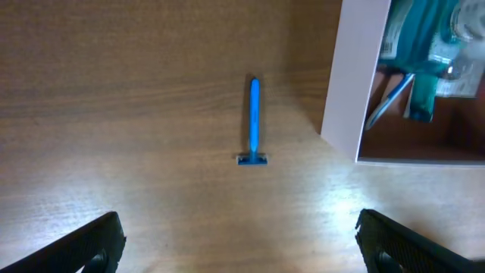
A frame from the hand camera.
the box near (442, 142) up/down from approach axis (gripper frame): 9.1 centimetres down
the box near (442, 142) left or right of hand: Right
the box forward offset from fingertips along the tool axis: 24.5 centimetres
